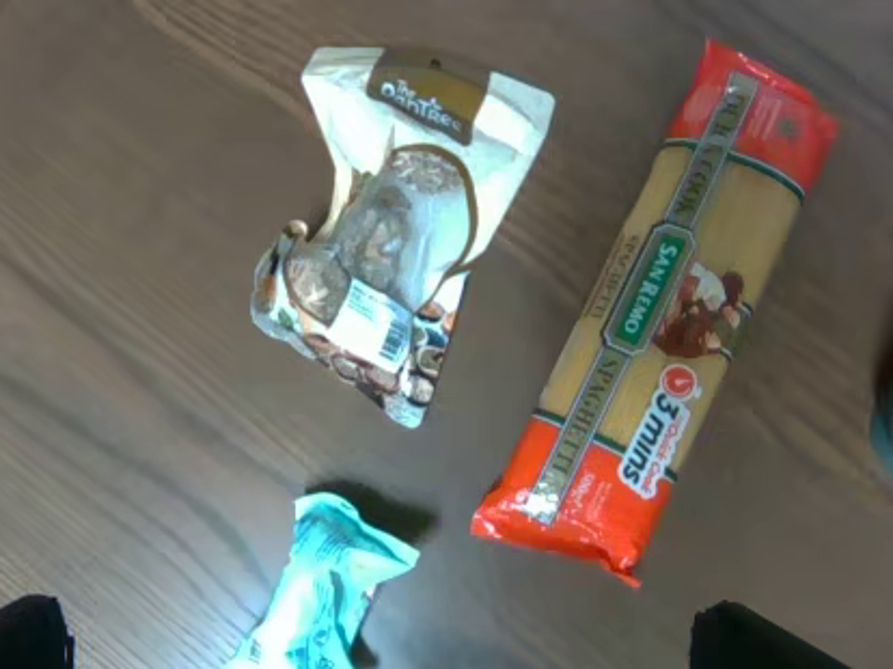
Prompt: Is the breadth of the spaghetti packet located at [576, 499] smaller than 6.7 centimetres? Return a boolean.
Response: false

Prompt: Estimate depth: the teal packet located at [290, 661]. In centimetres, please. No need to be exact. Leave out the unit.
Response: 37

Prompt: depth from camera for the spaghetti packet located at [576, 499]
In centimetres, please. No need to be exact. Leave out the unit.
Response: 38

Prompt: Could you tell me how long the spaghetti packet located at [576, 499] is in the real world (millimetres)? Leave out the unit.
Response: 306

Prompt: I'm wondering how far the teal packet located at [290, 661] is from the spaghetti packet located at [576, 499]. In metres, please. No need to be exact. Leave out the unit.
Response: 0.18

